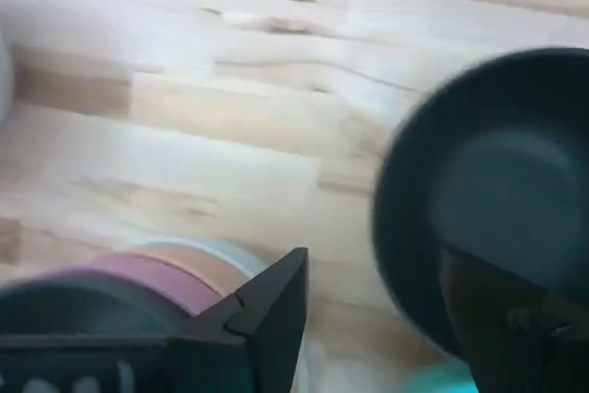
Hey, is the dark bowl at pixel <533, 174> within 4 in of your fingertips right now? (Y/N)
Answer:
N
